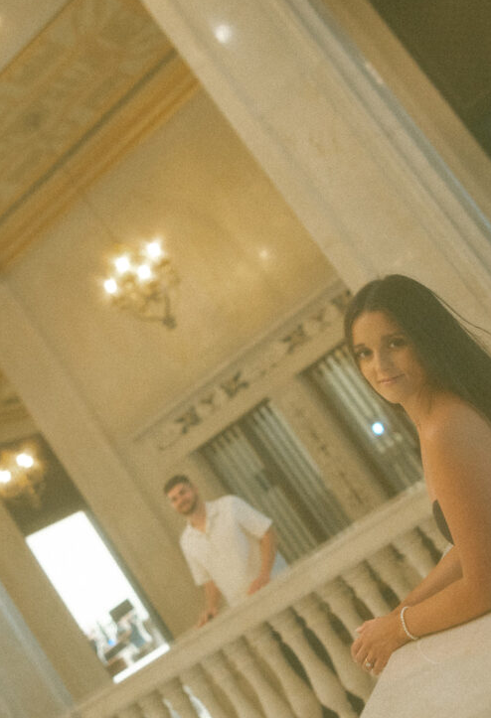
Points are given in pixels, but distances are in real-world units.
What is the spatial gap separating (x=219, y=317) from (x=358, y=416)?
1.81 m

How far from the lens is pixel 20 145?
778 cm

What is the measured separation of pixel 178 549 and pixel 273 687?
4.86 m

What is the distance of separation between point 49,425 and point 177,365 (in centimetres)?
187

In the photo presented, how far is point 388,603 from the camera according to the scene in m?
3.49

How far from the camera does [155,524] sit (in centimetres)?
850

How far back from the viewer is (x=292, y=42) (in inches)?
157

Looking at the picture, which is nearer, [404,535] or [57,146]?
[404,535]

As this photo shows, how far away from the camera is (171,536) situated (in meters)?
8.44

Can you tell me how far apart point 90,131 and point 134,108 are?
0.53 meters

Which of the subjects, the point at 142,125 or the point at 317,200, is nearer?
the point at 317,200

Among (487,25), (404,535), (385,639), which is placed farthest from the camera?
(487,25)

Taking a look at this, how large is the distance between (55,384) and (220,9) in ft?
19.1

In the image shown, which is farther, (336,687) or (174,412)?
(174,412)

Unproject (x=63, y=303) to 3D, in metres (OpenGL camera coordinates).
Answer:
(-2.09, 0.64, -8.99)

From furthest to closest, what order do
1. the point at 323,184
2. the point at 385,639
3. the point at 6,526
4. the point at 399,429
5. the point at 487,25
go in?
the point at 6,526 > the point at 399,429 > the point at 487,25 > the point at 323,184 > the point at 385,639

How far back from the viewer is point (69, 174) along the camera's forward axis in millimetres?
8533

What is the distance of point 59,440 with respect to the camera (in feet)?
30.1

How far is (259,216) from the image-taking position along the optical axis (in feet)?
26.1

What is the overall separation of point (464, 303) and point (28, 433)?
475 inches

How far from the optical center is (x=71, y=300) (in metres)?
8.94

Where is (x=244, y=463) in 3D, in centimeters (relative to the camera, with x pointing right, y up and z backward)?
(-1, -114, -854)

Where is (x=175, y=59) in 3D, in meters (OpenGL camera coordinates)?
(-0.70, 2.99, -7.75)
